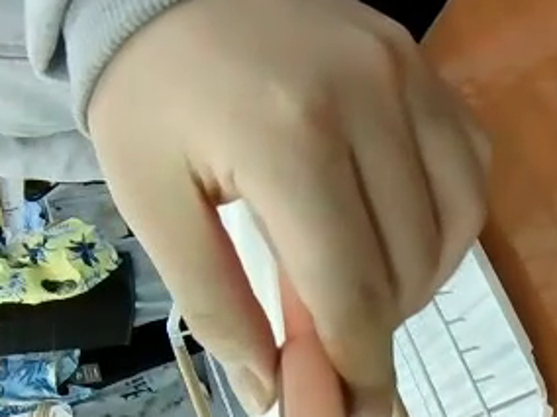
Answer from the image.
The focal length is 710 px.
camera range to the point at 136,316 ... 2181 mm.
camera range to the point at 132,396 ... 3850 mm.
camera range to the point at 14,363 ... 2355 mm.
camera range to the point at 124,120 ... 232 mm.
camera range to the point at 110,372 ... 2446 mm.
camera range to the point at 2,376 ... 2351 mm.
